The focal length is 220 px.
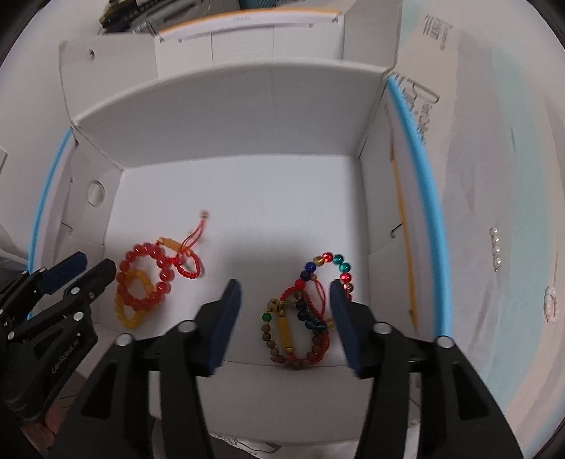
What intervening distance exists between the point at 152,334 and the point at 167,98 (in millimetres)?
238

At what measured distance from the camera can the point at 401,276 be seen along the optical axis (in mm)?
128

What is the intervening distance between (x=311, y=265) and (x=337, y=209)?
64 millimetres

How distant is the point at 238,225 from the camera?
0.725 feet

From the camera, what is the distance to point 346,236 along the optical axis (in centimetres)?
21.1

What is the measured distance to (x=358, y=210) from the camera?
21.8cm

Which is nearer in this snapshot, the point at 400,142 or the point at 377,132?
the point at 400,142

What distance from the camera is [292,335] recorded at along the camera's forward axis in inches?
7.33

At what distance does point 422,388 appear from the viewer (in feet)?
0.17

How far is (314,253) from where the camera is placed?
20.8 cm

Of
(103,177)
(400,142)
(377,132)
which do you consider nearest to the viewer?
(400,142)

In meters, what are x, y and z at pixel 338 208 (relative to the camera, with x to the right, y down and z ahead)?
(0.057, -0.021, 0.220)

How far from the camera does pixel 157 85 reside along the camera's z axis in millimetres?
139

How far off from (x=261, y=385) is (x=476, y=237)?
0.28 meters

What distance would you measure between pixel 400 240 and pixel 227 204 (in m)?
0.17

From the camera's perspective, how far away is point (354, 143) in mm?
215

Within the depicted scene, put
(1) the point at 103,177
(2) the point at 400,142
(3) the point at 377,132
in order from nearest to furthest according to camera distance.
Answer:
(2) the point at 400,142 < (3) the point at 377,132 < (1) the point at 103,177

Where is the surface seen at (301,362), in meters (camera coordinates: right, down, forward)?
(0.017, 0.120, 0.174)

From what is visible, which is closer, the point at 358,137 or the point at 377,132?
the point at 377,132

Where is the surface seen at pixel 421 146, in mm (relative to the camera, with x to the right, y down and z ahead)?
(81, -49, 105)

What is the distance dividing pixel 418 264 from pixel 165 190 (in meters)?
0.27

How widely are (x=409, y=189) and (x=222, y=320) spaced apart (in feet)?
0.41

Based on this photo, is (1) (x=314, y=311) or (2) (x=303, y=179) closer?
(1) (x=314, y=311)
